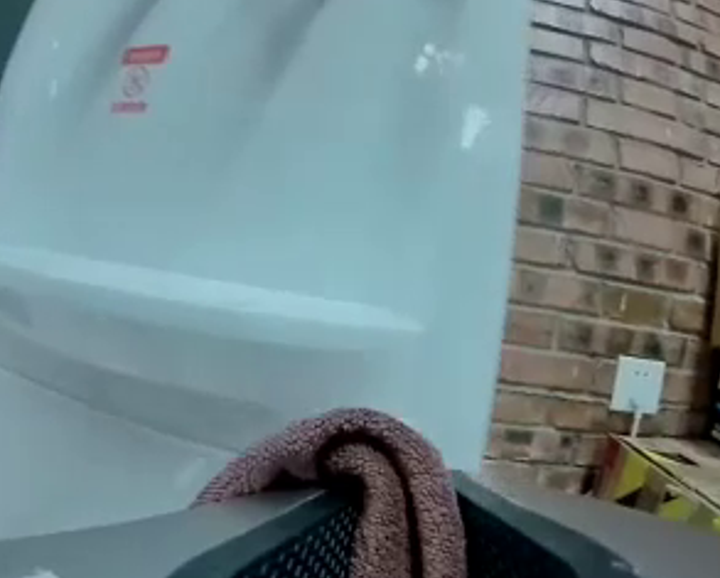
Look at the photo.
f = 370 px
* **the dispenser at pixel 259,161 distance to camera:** 16.9 cm
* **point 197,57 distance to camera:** 17.7 cm
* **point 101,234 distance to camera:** 18.2 cm
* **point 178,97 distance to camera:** 17.8 cm
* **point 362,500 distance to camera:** 8.5 cm
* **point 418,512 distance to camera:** 7.7 cm
